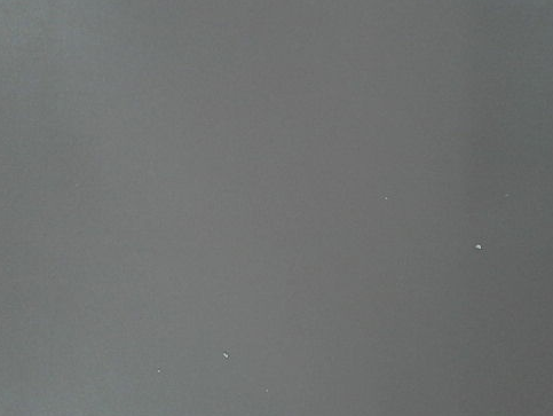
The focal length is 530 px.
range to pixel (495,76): 35.2 cm
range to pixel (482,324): 34.7 cm
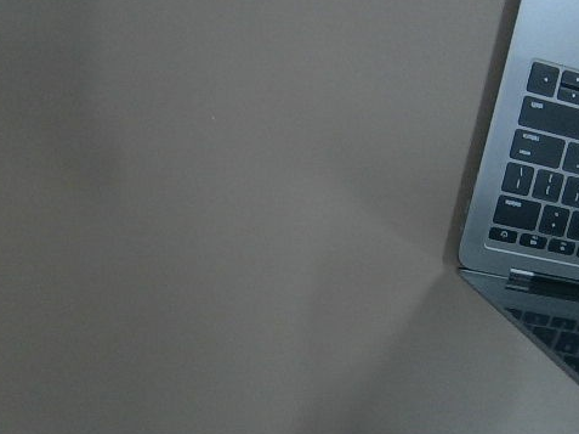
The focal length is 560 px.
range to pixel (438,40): 29.8 cm
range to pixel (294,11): 28.5 cm
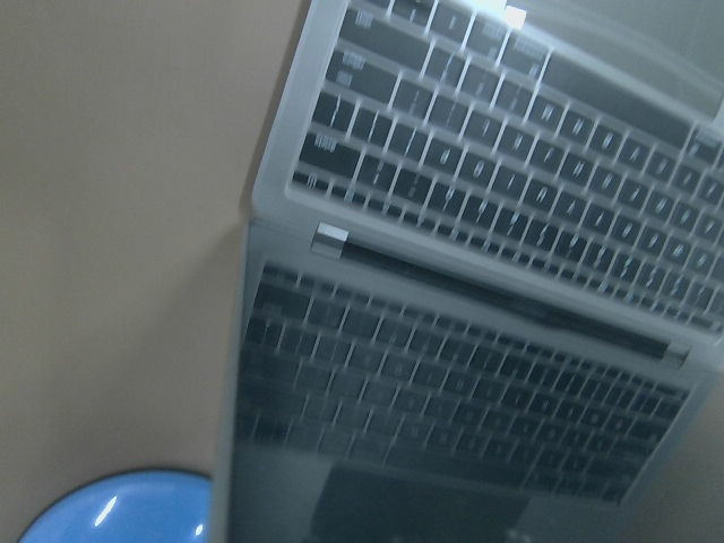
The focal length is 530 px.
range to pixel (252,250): 26.5 cm
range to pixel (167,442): 27.8 cm
